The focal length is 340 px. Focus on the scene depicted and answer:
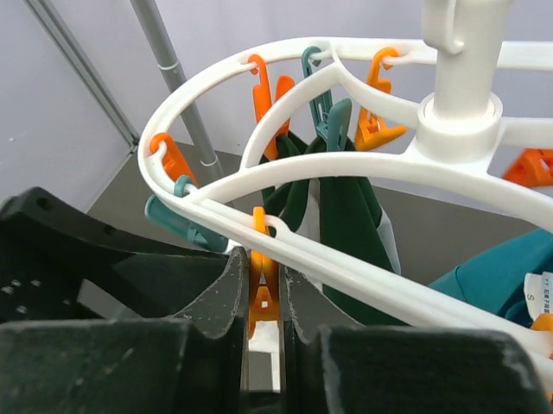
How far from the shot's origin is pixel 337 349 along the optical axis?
3.3cm

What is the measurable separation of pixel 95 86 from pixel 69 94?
2.37 inches

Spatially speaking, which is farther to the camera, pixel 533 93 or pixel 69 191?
pixel 69 191

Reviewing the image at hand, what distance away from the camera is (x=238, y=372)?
0.052 m

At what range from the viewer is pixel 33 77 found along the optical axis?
0.662m

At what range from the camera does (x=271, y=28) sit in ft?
1.622

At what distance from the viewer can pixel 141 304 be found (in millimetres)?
190

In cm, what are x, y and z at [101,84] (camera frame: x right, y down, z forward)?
(-40.5, -29.0, 77.7)

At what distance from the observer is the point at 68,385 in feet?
0.100

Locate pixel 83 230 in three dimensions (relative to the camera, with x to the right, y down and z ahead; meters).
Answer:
(-0.095, 0.010, 0.165)

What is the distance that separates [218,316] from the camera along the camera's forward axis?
78 mm

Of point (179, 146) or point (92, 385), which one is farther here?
point (179, 146)

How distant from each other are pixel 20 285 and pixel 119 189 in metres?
0.735

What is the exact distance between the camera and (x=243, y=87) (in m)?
0.629

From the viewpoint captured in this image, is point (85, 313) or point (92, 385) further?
point (85, 313)

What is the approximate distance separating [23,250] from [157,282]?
0.063 metres

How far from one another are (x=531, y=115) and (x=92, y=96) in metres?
0.857
